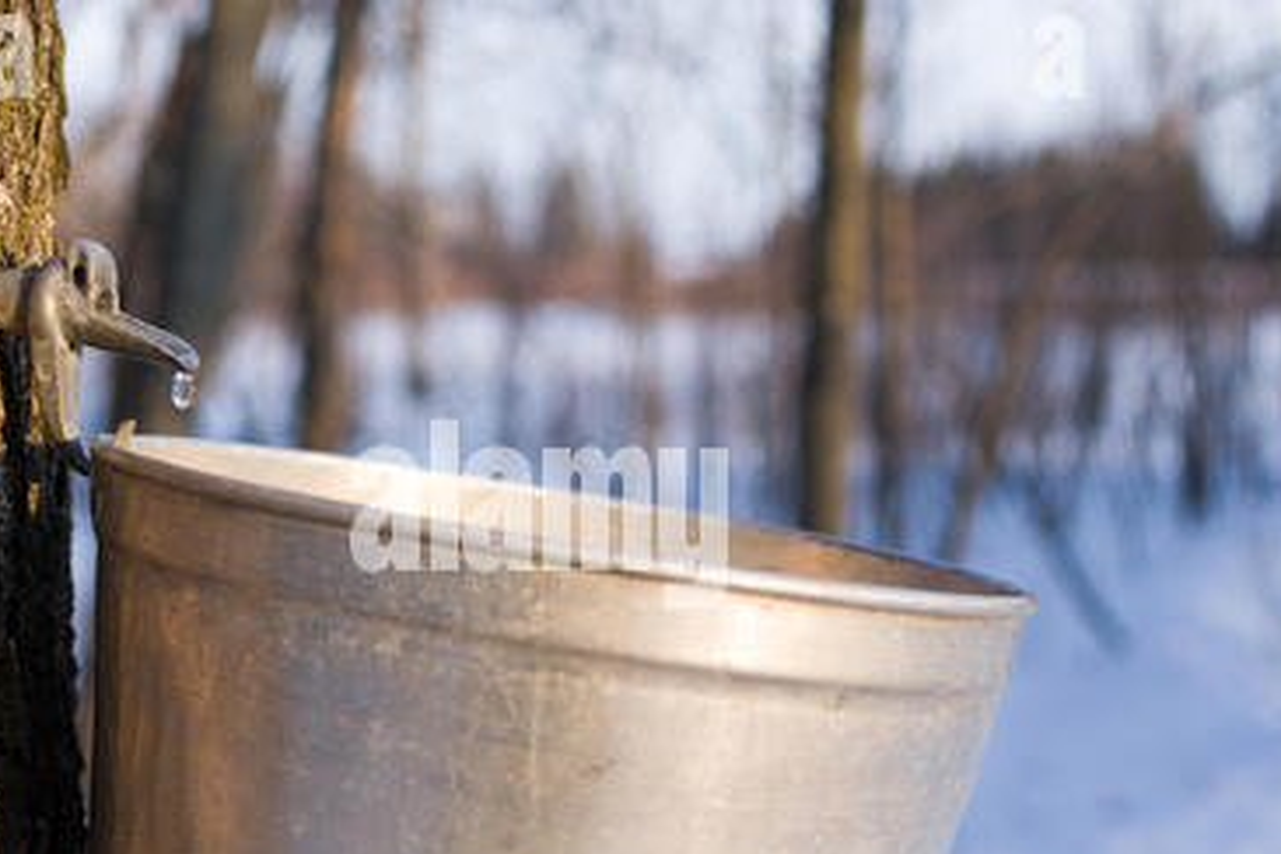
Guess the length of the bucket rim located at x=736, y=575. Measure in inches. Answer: 10.7 in
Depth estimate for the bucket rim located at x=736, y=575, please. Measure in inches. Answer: 25.5 in
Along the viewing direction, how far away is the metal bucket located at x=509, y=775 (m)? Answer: 0.664 m
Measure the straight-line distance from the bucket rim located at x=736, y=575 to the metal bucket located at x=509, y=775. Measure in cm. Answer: 8.2 cm
